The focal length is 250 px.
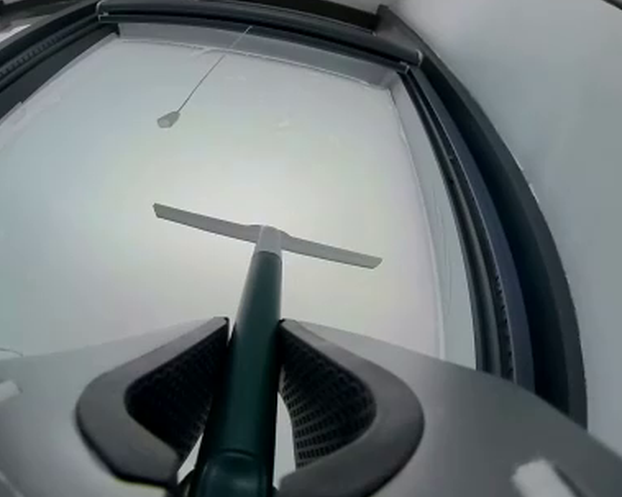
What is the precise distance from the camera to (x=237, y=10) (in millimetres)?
365

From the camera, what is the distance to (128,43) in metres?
0.385

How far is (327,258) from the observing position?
27.5 centimetres

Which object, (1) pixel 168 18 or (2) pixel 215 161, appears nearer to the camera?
(2) pixel 215 161

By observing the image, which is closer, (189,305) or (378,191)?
(189,305)

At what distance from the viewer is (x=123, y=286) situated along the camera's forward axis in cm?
19.8

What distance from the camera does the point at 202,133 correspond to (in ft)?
1.026

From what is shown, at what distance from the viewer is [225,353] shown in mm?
100

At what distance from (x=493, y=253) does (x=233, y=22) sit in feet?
1.993

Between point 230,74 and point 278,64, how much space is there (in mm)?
129

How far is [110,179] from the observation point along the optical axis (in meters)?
0.237

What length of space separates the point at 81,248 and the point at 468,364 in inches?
16.19

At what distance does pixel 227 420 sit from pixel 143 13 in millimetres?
732

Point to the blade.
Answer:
(265, 232)

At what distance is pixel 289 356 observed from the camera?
0.102 metres

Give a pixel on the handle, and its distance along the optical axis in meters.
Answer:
[250, 333], 0.104 meters

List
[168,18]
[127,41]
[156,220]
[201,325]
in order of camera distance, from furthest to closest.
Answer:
1. [127,41]
2. [168,18]
3. [156,220]
4. [201,325]

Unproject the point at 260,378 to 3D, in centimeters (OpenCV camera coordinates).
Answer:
(-1.8, 5.0, 9.0)

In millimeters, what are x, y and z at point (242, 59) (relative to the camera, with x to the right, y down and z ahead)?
(-142, -422, 445)
